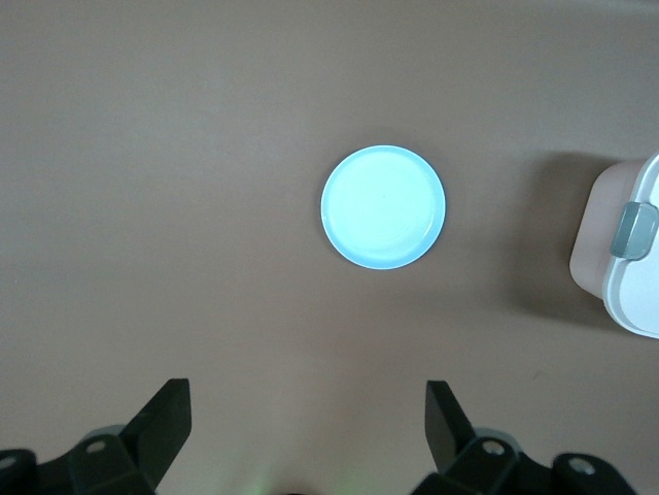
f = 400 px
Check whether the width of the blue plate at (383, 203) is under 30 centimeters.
Yes

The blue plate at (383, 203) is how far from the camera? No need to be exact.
61 centimeters

